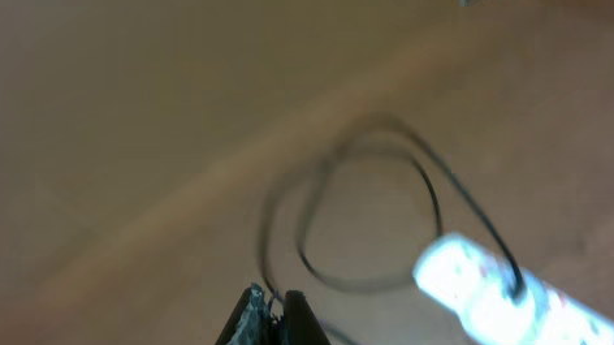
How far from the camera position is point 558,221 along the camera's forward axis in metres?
0.429

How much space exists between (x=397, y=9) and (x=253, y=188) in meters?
0.337

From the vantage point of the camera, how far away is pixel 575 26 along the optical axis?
55.7cm

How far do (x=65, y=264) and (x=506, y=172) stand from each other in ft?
2.000

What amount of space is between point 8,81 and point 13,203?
17.4 centimetres

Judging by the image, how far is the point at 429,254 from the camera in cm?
42.4

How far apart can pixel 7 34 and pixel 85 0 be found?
0.086m

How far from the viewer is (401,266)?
1.487ft

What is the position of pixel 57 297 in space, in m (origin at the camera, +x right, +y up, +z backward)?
(-0.352, -0.177, -0.579)

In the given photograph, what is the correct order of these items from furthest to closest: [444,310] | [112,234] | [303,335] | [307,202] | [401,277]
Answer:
[112,234] > [307,202] > [401,277] > [444,310] > [303,335]

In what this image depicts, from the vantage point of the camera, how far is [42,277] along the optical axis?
61.1cm

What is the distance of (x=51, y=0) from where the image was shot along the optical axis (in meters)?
0.411

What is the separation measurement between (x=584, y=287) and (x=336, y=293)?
227 mm

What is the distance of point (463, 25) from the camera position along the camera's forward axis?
623 millimetres

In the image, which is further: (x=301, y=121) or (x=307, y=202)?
(x=301, y=121)

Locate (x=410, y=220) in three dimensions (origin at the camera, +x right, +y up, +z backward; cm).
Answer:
(11.4, -5.3, -48.0)

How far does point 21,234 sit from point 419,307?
52.0 centimetres

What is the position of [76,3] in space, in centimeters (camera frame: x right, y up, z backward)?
(-24.4, 17.9, -42.3)

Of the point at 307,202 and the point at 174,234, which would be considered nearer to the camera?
the point at 307,202

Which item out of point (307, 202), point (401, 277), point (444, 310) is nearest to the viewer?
point (444, 310)

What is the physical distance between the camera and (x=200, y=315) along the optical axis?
0.493 m

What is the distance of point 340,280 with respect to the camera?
46.6 cm

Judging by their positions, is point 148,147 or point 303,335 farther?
point 148,147
